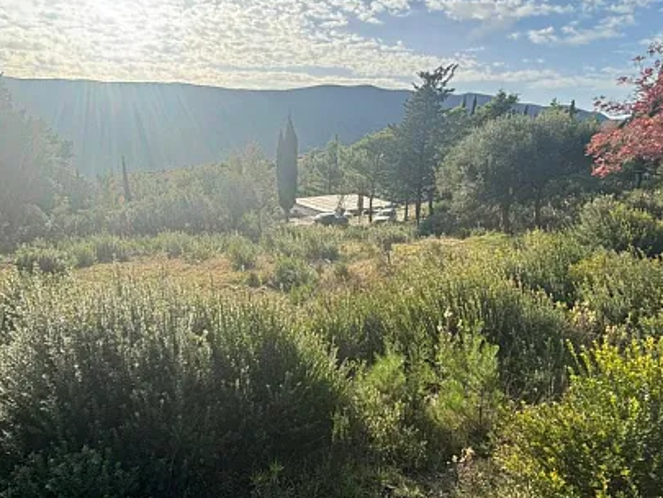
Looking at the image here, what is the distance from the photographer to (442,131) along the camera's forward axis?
3085 centimetres

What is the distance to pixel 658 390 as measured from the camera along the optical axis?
2.17m

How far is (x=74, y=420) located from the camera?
2521 mm

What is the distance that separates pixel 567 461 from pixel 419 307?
2.88m

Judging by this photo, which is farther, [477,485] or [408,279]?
[408,279]

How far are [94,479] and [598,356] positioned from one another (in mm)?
2710

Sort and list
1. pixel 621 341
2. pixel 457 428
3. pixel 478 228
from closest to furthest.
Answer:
pixel 457 428 < pixel 621 341 < pixel 478 228

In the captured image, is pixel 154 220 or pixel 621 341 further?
pixel 154 220

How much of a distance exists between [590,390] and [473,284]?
9.45 ft

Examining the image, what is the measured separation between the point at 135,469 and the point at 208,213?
26807mm

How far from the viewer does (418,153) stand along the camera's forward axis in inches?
1208

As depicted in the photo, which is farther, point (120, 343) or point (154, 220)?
point (154, 220)

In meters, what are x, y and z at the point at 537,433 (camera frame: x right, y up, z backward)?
(1.06, -0.96, -2.30)

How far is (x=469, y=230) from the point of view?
20.0 m

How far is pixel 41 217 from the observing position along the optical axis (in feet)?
76.4

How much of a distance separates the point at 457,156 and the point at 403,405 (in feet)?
68.7

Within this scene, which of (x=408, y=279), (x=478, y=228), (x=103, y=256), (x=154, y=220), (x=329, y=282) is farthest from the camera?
(x=154, y=220)

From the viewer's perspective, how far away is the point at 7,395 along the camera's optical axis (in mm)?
2502

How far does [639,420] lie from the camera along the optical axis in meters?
2.07

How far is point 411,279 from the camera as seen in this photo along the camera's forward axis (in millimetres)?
6208

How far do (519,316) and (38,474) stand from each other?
13.7 ft

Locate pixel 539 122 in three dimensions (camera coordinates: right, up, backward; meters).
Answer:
(9.25, 5.63, -20.59)

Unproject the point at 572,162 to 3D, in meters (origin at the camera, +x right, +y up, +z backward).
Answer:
(10.39, 3.68, -19.94)
